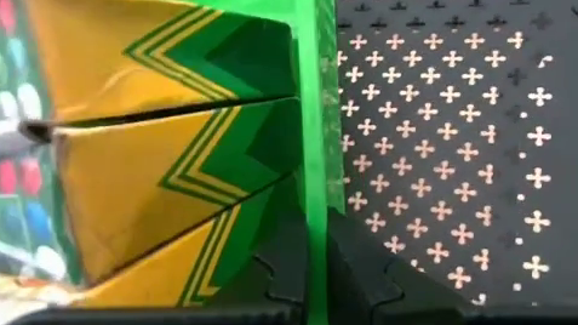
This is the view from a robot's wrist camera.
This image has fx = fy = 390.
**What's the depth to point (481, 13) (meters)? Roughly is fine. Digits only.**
0.17

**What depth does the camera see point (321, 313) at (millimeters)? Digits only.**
93

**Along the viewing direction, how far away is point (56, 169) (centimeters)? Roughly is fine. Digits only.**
8

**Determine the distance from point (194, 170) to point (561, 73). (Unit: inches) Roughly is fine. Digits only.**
6

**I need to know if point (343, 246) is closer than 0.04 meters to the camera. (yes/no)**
no

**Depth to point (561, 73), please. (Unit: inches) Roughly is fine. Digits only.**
6

